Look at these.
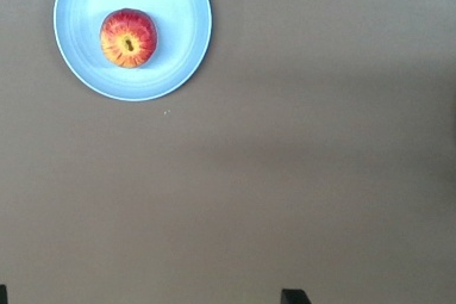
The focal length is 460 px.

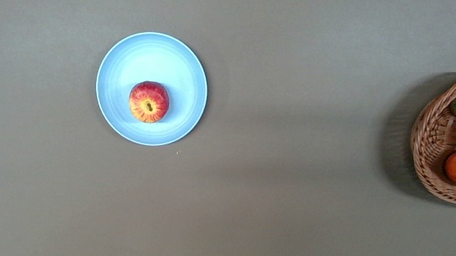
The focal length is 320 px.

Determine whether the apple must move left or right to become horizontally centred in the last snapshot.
right
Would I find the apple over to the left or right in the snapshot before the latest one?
left
